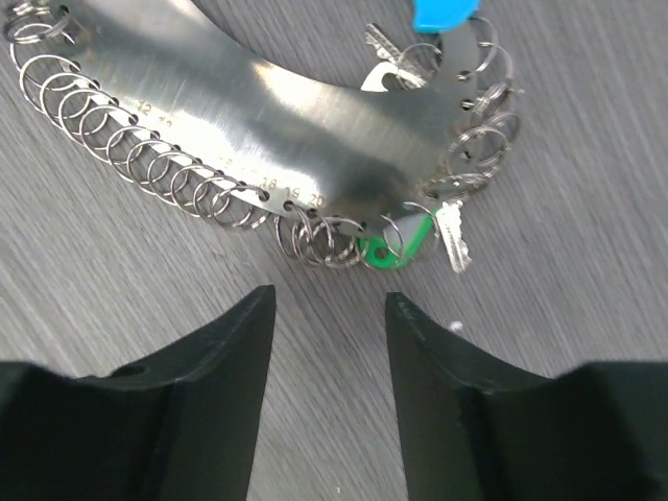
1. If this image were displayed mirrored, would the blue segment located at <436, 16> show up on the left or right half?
left
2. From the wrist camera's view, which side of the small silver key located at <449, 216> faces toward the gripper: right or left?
left
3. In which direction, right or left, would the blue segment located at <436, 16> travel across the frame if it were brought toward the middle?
left
